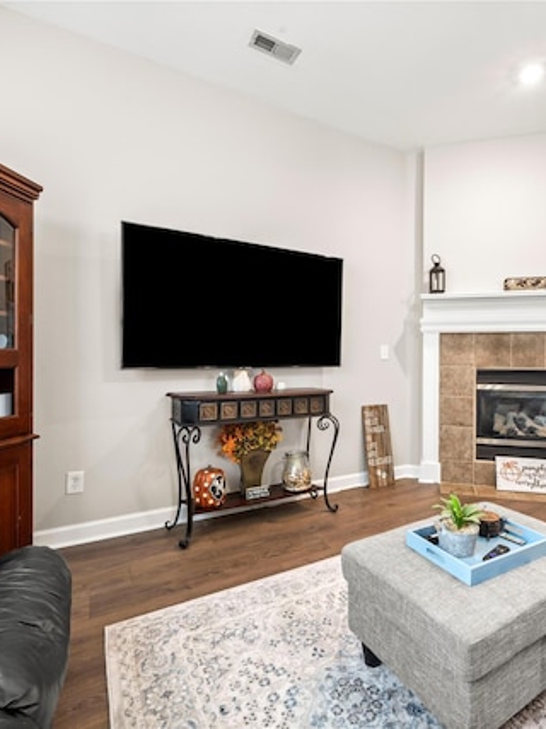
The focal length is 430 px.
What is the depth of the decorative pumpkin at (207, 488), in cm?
270.3
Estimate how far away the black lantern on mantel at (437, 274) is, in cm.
372.1
